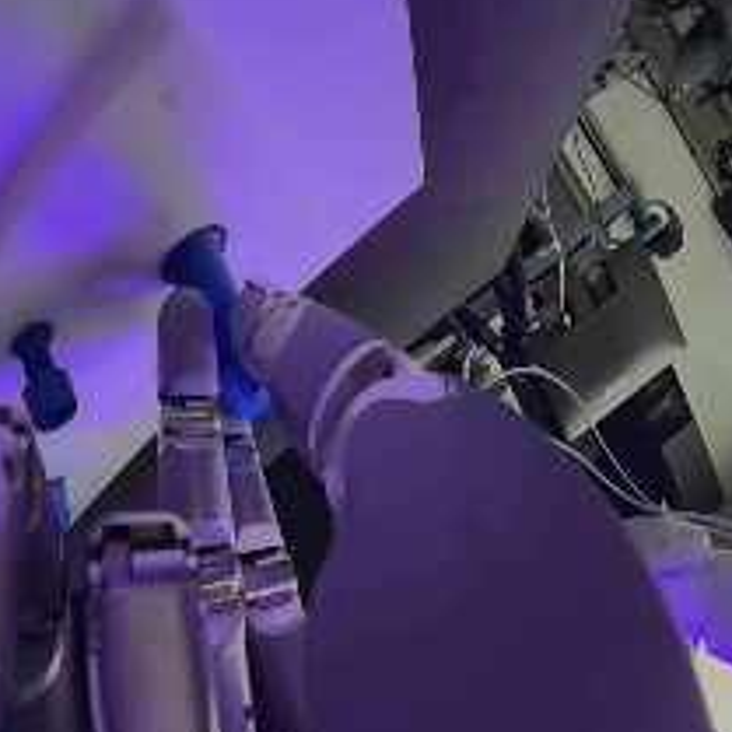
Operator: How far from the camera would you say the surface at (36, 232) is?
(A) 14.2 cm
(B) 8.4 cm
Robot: B
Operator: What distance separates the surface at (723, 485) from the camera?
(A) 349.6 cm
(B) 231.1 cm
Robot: B
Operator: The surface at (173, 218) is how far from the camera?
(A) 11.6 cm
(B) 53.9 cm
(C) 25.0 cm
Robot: A
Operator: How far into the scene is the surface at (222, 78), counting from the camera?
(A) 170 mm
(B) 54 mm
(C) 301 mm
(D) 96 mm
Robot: D
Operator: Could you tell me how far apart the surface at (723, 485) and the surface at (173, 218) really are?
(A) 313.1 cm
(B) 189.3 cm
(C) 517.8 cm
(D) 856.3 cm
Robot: A
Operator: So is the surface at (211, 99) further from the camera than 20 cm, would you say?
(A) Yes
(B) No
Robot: B
